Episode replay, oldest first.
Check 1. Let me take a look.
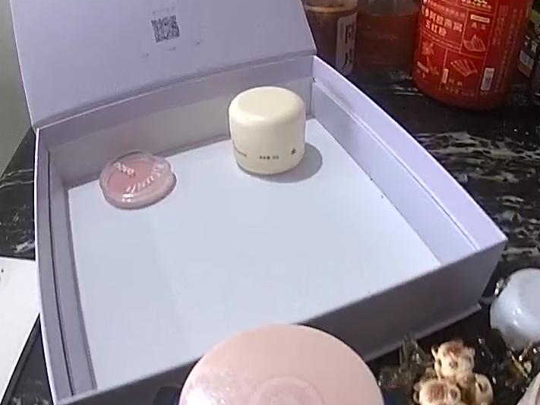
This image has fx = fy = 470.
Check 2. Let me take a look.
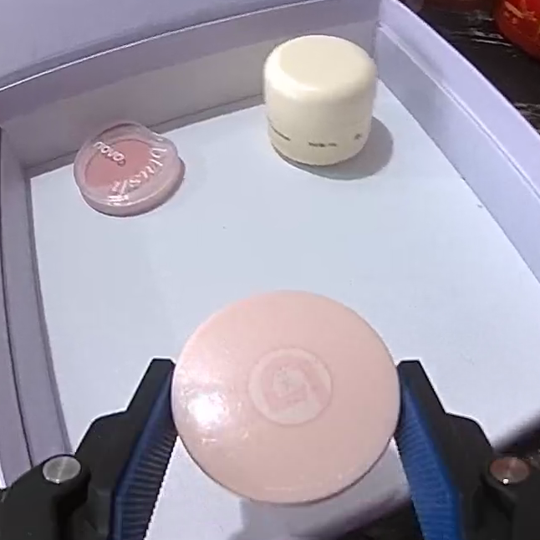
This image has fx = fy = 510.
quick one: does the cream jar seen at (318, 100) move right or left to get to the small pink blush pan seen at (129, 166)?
left

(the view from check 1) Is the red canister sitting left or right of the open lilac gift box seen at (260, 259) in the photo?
right

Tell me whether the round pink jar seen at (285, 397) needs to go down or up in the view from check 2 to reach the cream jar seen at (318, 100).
up

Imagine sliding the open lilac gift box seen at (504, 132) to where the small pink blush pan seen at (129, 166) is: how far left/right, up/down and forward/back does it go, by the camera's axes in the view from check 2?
left 17.4 centimeters, down 1.2 centimeters, forward 3.1 centimeters

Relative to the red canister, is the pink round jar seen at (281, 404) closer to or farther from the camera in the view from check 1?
closer

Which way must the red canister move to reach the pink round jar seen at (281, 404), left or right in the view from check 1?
left

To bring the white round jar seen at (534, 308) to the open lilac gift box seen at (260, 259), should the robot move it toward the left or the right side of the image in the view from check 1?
left

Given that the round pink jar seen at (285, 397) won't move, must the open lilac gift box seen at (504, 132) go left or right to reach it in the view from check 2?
left

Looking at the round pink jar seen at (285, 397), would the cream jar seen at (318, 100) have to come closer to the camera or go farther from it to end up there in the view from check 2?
closer

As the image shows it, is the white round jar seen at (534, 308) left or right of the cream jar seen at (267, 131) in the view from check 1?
right

